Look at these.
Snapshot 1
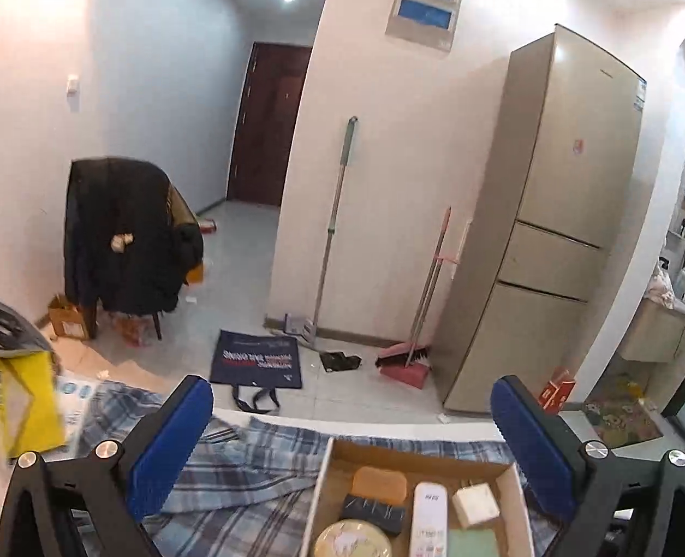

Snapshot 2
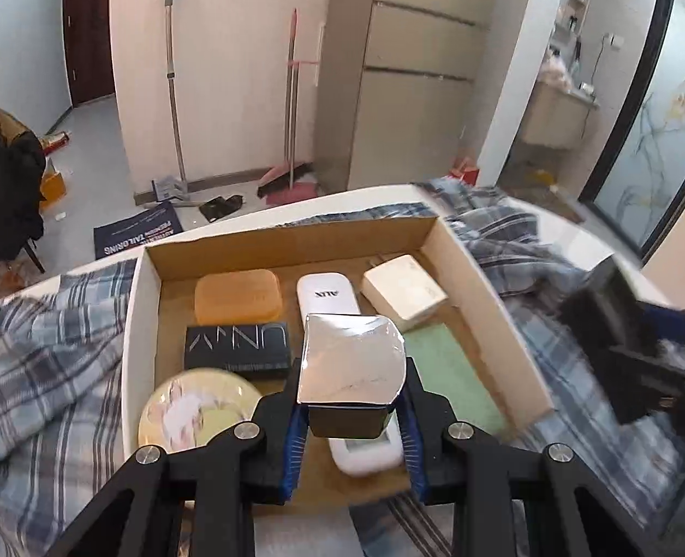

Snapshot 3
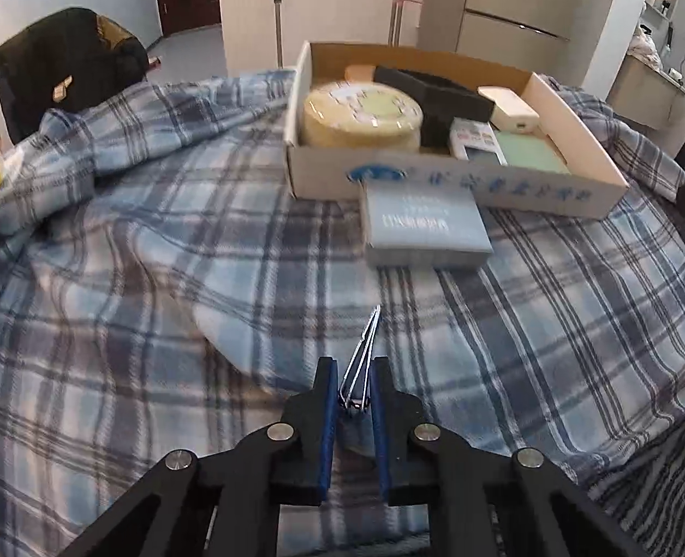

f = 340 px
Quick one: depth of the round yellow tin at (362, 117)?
16.2 centimeters
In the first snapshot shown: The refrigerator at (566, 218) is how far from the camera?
107.0 centimeters
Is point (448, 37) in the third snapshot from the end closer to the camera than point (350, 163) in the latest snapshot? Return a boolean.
False
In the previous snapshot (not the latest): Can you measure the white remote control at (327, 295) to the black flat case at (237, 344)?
7.3 centimeters
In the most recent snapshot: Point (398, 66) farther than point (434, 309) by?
11.8 centimeters
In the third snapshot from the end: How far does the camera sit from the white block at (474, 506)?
29.9 centimeters
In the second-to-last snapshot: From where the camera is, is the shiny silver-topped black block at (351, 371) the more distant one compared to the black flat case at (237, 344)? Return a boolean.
False
